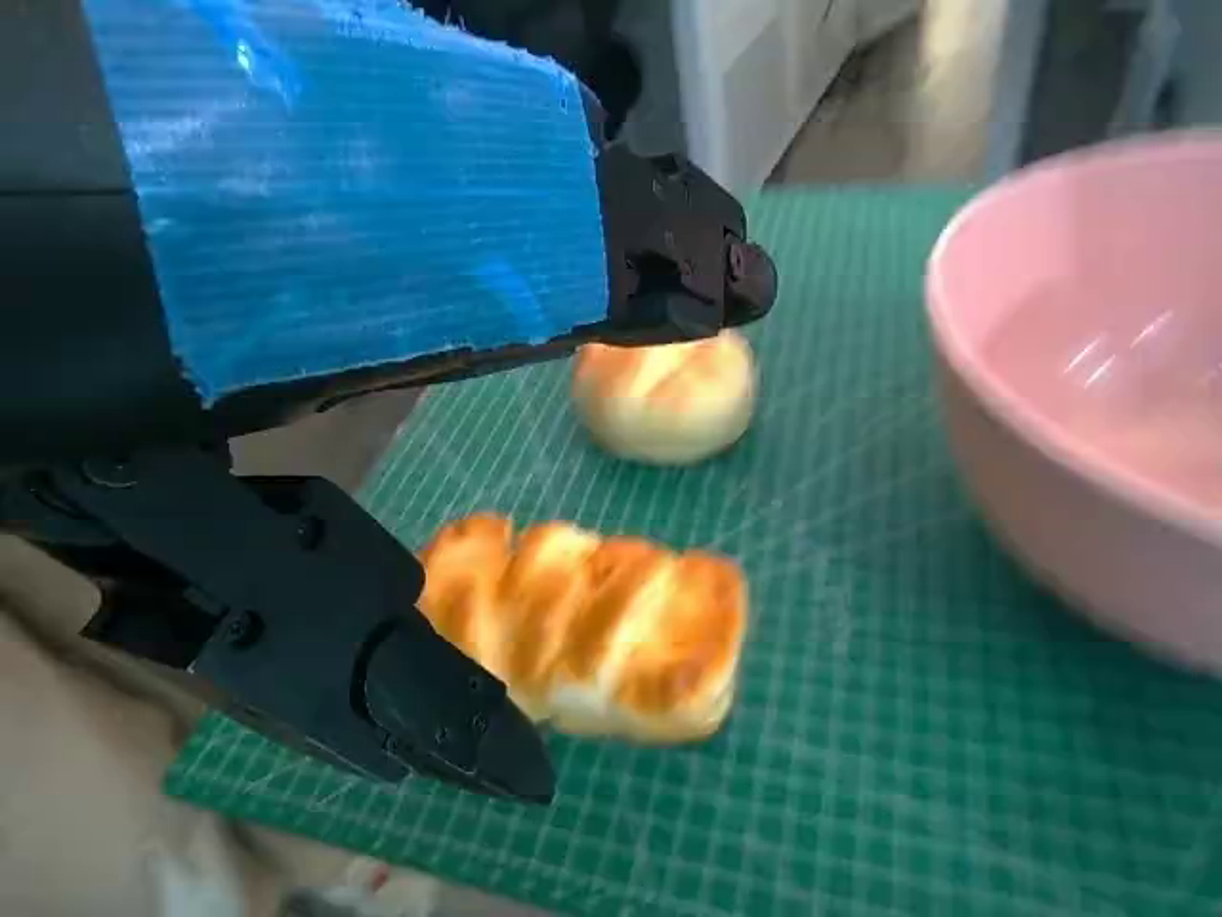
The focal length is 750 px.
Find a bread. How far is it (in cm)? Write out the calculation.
Pixel: (613, 635)
Opposite edges: (558, 729), (593, 533)
Apparent size = sqrt((593 - 558)^2 + (729 - 533)^2) = 199 px
True size ≈ 6.2 cm
Depth = focal length * true size / apparent size = 750 * 6.2 / 199 = 23.4 cm
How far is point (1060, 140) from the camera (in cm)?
111.0
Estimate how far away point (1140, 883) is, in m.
0.182
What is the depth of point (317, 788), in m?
0.237
